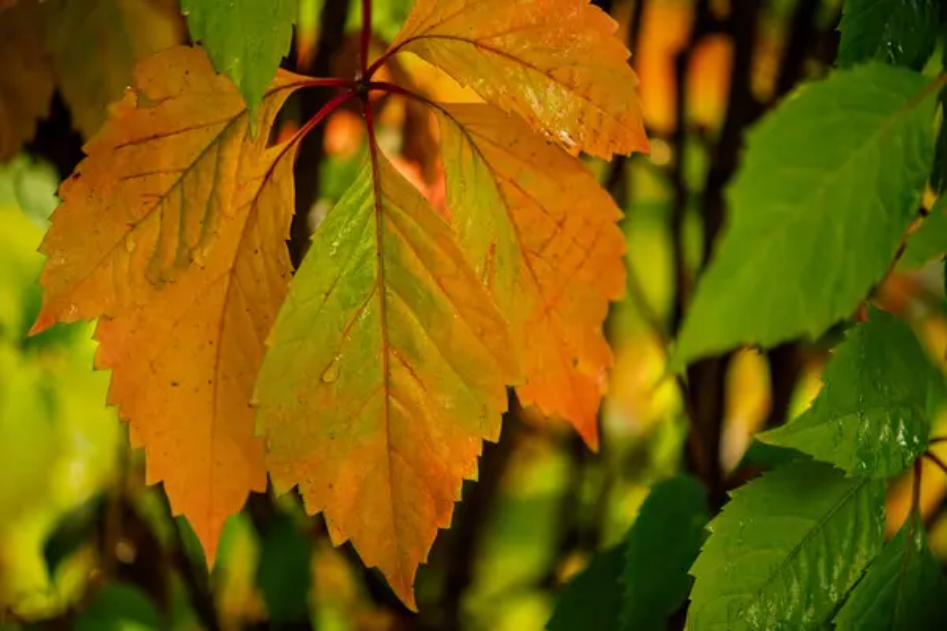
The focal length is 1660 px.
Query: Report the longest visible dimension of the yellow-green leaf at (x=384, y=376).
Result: 96 millimetres
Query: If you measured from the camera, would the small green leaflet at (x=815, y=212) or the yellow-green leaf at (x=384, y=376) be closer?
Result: The small green leaflet
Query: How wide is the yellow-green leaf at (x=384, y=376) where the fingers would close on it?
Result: 55 millimetres
